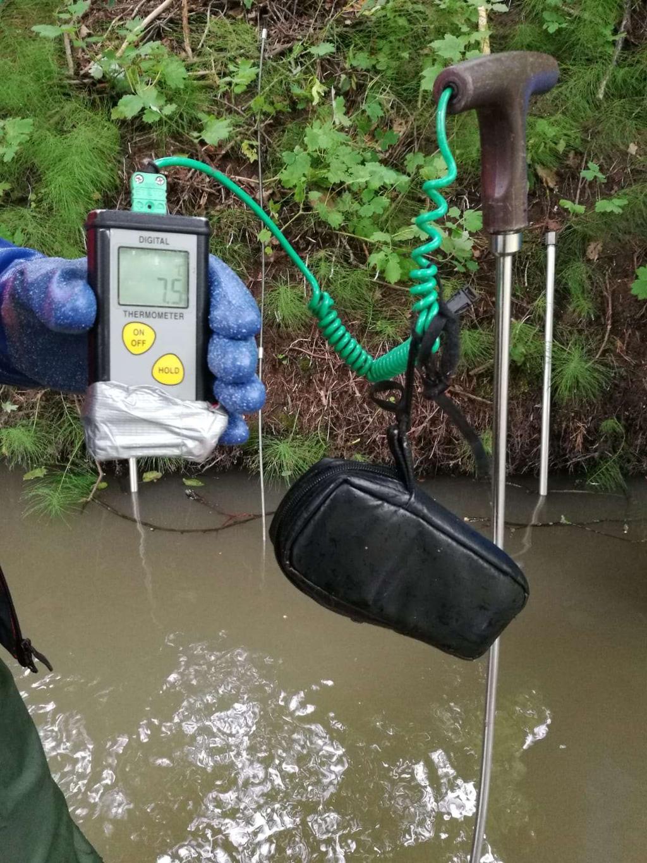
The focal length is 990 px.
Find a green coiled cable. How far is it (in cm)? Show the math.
Pixel: (325, 299)
Endpoints: (165, 157), (436, 341)
Size in pixels = sqrt((436 - 165)^2 + (341 - 157)^2) = 328 px
True size ≈ 23.8 cm
Depth = focal length * true size / size in pixels = 990 * 23.8 / 328 = 71.8 cm
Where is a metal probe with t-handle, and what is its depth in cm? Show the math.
Pixel: (507, 226)
Endpoints: (476, 860), (500, 57)
Size in pixels = sqrt((500 - 476)^2 + (860 - 57)^2) = 803 px
True size ≈ 53.3 cm
Depth = focal length * true size / size in pixels = 990 * 53.3 / 803 = 65.7 cm
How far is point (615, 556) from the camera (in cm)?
136.1
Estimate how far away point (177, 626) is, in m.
1.232
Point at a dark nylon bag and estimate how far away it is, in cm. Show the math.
Pixel: (394, 548)
Endpoints: (304, 475), (500, 631)
Size in pixels = sqrt((500 - 304)^2 + (631 - 475)^2) = 251 px
True size ≈ 16.4 cm
Depth = focal length * true size / size in pixels = 990 * 16.4 / 251 = 64.7 cm
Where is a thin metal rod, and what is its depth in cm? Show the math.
Pixel: (261, 334)
Endpoints: (261, 32), (265, 541)
Size in pixels = sqrt((265 - 261)^2 + (541 - 32)^2) = 509 px
True size ≈ 83.9 cm
Depth = focal length * true size / size in pixels = 990 * 83.9 / 509 = 163.2 cm
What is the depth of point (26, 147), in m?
1.609
